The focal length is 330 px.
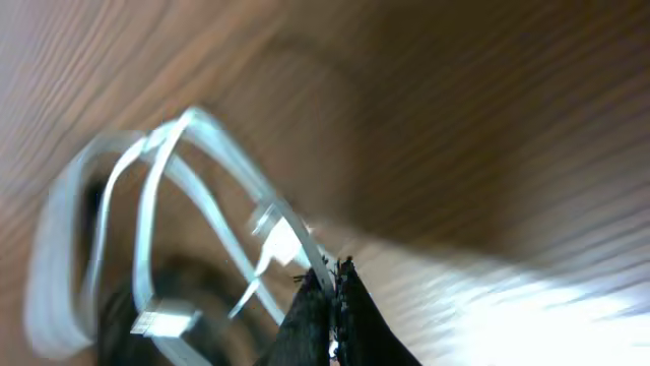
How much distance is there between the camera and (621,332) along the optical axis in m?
0.096

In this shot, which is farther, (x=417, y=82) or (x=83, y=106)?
(x=83, y=106)

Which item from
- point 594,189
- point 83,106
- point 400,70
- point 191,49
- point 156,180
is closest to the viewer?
point 594,189

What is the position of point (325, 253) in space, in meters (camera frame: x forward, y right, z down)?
(0.138, 0.001, 0.030)

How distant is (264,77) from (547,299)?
131 millimetres

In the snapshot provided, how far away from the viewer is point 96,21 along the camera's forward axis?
0.613ft

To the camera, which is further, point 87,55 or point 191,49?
point 87,55

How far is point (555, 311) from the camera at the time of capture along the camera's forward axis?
0.103 meters

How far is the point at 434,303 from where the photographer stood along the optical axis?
12.0 cm

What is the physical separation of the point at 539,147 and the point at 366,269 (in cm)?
7.3

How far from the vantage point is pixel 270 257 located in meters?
0.152

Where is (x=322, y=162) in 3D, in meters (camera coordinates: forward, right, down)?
(0.133, 0.000, -0.008)

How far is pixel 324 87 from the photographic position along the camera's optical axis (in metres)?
0.128

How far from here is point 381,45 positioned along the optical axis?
11.6cm

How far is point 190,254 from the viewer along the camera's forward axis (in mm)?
176

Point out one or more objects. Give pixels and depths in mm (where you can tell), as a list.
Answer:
- white plug (161, 324): 196 mm
- white cable (234, 156)

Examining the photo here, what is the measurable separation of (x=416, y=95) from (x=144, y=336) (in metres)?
0.213

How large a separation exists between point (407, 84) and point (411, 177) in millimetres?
32
